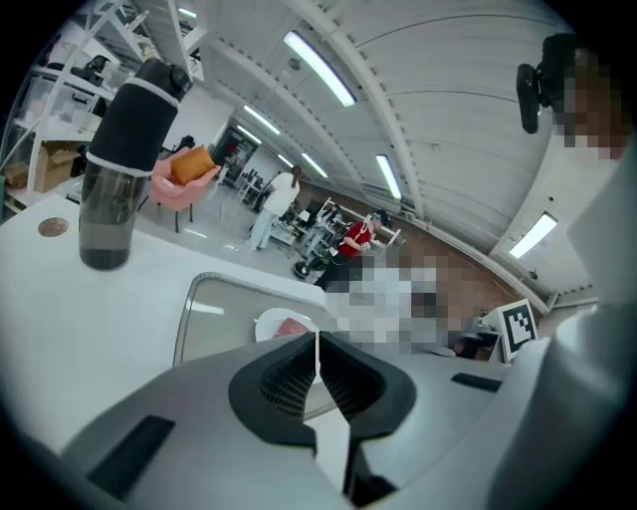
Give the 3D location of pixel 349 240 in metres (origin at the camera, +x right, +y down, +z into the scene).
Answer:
(0.352, -0.162, 1.605)

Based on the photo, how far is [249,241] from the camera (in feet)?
8.507

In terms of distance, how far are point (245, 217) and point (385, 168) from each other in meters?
3.416

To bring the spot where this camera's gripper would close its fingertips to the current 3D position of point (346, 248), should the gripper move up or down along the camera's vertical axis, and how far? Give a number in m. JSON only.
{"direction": "up", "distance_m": 0.131}

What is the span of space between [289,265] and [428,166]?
10.335ft

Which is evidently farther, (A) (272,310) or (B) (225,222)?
(B) (225,222)

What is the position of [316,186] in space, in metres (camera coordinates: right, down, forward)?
(-0.053, -2.601, 5.393)

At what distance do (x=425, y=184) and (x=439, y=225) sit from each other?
1.414 m

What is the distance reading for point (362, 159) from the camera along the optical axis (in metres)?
3.334

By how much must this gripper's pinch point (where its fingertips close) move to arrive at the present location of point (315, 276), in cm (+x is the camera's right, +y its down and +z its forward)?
(-5.7, 37.8, 296.2)

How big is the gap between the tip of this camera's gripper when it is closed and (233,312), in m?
0.196

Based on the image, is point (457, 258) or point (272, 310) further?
point (457, 258)

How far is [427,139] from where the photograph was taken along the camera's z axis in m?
1.589

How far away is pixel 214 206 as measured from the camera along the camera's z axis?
110.15 inches

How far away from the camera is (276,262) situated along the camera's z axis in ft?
8.521

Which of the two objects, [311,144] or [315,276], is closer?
[315,276]

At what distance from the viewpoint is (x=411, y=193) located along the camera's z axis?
286.9cm

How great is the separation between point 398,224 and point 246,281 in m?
4.502

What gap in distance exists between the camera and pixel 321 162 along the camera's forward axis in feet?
15.726

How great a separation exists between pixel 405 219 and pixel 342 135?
268.8 cm

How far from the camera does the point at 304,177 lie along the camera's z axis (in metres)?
5.377

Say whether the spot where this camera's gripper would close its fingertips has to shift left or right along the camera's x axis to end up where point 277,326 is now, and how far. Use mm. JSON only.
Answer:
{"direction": "left", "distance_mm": 84}

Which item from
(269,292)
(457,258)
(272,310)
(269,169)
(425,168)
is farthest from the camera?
(269,169)

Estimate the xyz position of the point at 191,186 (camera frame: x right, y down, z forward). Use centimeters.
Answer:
(-136.3, -74.7, 126.7)

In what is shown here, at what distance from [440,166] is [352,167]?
8.389ft

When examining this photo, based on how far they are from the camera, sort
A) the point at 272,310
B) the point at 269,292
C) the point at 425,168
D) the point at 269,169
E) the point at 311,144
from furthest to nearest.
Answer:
1. the point at 269,169
2. the point at 311,144
3. the point at 425,168
4. the point at 269,292
5. the point at 272,310

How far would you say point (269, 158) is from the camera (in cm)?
463.9
